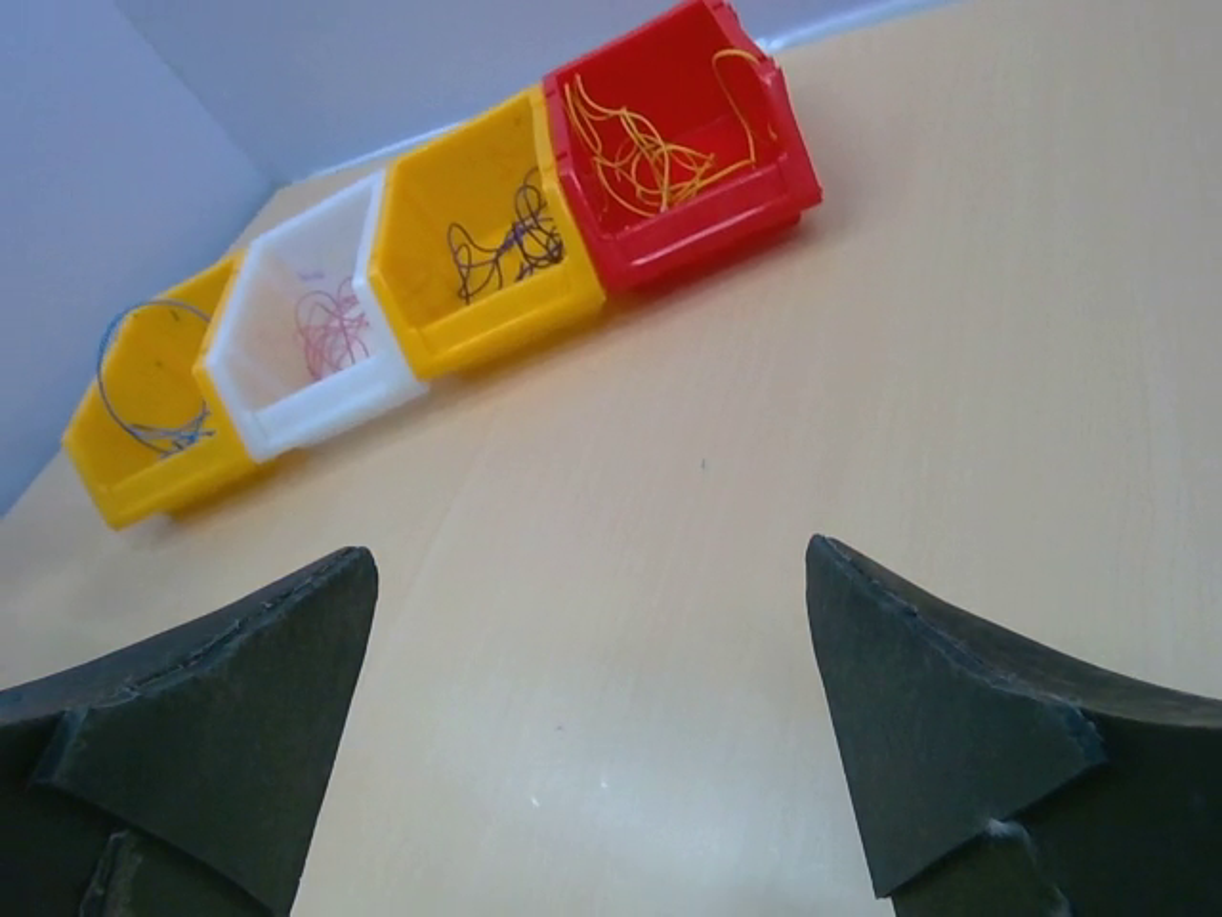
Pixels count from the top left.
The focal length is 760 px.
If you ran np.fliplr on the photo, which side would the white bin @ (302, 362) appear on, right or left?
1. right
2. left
1
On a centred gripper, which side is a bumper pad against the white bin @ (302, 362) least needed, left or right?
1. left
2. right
2
